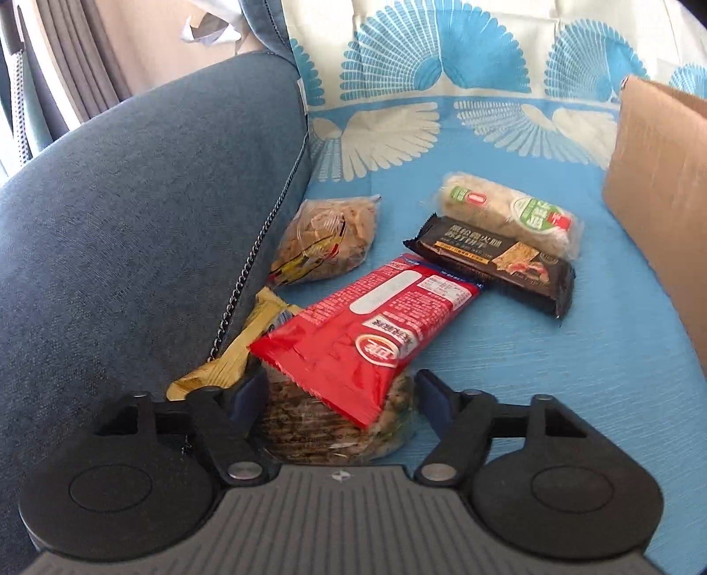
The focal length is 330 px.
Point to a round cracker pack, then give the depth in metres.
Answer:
[309,424], 0.120 metres

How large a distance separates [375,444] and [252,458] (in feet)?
0.228

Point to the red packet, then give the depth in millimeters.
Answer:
(366,336), 134 millimeters

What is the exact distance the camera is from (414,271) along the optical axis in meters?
0.191

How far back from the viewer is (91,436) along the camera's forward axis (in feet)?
0.192

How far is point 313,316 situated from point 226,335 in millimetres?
62

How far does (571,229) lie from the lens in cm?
18.8

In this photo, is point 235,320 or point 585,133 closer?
point 235,320

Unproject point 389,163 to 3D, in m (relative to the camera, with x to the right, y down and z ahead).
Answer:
(0.051, -0.144, 0.336)

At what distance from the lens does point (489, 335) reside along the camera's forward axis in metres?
0.175

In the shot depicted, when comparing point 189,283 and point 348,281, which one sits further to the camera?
point 348,281

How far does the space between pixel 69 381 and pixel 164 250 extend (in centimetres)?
7.3

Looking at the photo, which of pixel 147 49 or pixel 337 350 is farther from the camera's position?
pixel 147 49

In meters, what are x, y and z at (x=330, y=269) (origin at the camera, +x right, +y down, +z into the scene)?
(-0.009, -0.019, 0.227)

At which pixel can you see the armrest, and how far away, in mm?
(132, 212), 115 mm

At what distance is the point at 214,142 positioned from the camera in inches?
7.05

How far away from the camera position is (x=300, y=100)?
357 mm

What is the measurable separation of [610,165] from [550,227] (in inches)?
4.92

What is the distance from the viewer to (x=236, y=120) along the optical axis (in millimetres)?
207

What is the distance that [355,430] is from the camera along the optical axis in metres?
0.117
